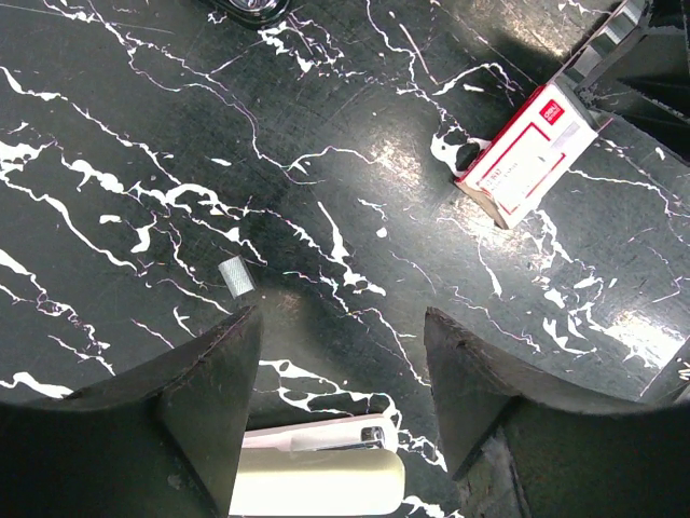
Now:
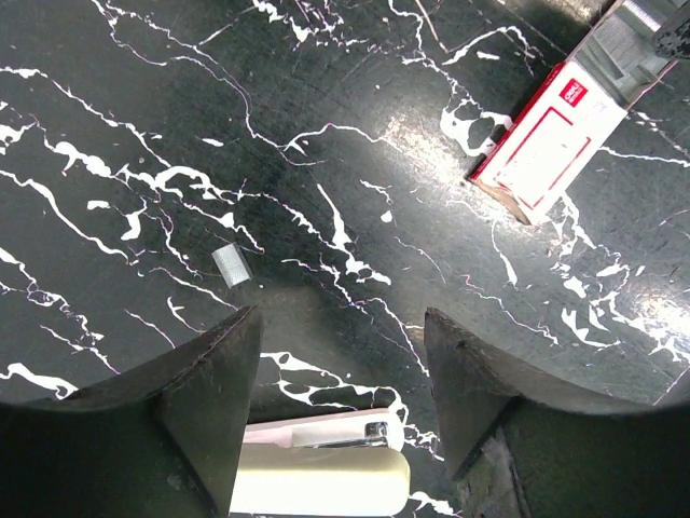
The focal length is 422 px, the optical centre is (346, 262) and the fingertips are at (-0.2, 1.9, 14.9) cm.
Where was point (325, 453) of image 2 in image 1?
[323, 456]
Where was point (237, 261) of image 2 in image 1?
[242, 273]
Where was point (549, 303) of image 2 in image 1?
[531, 313]
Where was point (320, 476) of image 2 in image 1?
[319, 476]
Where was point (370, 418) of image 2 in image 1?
[365, 423]
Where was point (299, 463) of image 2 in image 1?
[298, 465]
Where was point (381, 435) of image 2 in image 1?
[376, 439]
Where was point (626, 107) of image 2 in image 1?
[597, 130]
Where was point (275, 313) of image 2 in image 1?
[276, 323]
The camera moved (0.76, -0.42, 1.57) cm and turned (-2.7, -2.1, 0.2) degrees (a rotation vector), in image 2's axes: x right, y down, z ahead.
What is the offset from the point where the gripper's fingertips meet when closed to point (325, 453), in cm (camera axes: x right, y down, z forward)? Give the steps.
In image 1: (323, 456)
Lens distortion: small
With the camera's turn undone = (323, 456) rotated by (2.7, 2.1, -0.2) degrees = (339, 432)
Shift in y = 432 - 453 = -21 px
Pixels from centre = 432 - 262 = 170 px
Depth = (focal length · move down - pixels from centre · move ahead) / shift = (422 · (-0.42) - 170 · 1.57) / (-21) = (-177.24 - 266.9) / (-21) = -444.14 / (-21) = 21.1 cm
Right of the camera = (x - centre x) · depth / focal length = (325 - 346) · 21.1 / 422 = -1.1 cm
Down from the camera = (y - centre y) · depth / focal length = (453 - 262) · 21.1 / 422 = 9.6 cm
Offset = (right, down, depth) - fingertips = (-1.1, 9.6, 21.1) - (-0.2, 1.9, 14.9) = (-0.9, 7.7, 6.2) cm
Between the fingers? no
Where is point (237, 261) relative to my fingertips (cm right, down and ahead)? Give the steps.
In image 1: (242, 273)
Lens distortion: small
With the camera's turn undone = (242, 273) rotated by (2.7, 2.1, -0.2) degrees = (258, 253)
Shift in x = 258 - 237 = 21 px
Pixels from centre = 258 - 346 = -88 px
Depth = (focal length · move right - pixels from centre · move ahead) / shift = (422 · 0.76 - (-88) · 1.57) / 21 = (320.72 - (-138.16)) / 21 = 458.88 / 21 = 21.9 cm
Right of the camera = (x - centre x) · depth / focal length = (237 - 346) · 21.9 / 422 = -5.7 cm
Down from the camera = (y - centre y) · depth / focal length = (261 - 262) · 21.9 / 422 = -0.1 cm
Offset = (right, down, depth) - fingertips = (-5.7, -0.1, 21.9) - (-0.2, 1.9, 14.9) = (-5.5, -2.0, 7.0) cm
Between the fingers? no
